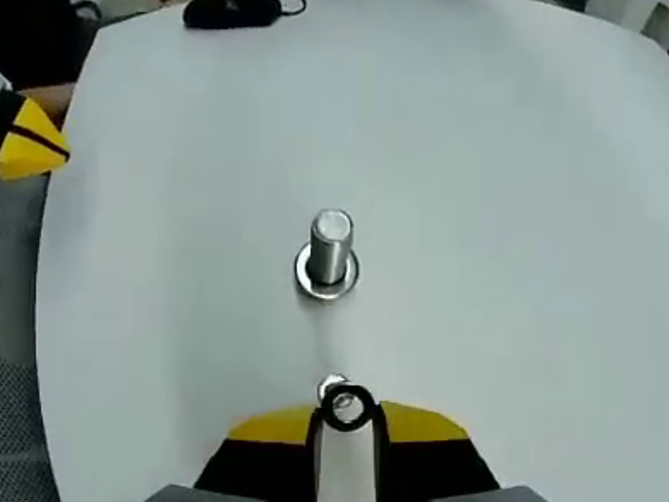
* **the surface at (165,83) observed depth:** 0.280 m
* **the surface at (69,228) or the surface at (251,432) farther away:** the surface at (69,228)
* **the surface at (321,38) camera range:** 0.318 m
